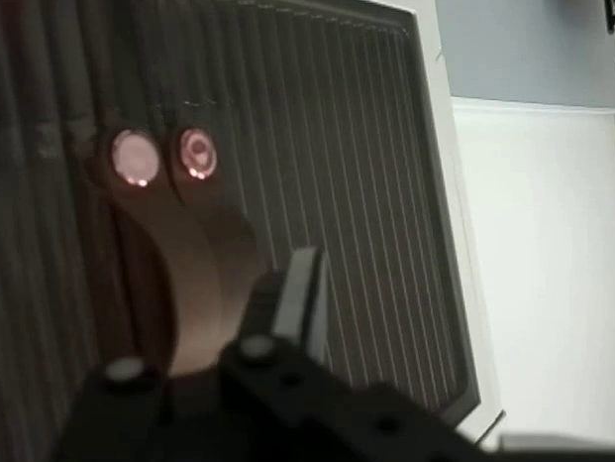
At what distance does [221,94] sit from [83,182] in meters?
0.07

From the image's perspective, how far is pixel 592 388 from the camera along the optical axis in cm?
195.1

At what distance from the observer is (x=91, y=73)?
0.21m

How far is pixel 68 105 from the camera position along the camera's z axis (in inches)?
8.09

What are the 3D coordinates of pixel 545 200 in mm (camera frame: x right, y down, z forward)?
(598, -75, 1774)

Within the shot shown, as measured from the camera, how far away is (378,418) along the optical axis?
0.09 meters

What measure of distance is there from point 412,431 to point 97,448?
1.58 inches

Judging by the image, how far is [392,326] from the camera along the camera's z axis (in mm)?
325

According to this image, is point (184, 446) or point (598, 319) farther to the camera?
point (598, 319)

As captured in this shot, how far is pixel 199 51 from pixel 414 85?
151 mm

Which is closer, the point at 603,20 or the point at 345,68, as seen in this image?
the point at 345,68

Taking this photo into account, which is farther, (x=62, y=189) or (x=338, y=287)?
(x=338, y=287)

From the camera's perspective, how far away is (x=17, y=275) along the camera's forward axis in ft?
0.62

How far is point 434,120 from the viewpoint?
380 millimetres

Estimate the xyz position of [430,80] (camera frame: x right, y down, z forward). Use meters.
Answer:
(0.066, -0.080, 0.380)

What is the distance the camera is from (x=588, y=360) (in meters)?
1.96

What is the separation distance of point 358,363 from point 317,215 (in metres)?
0.06
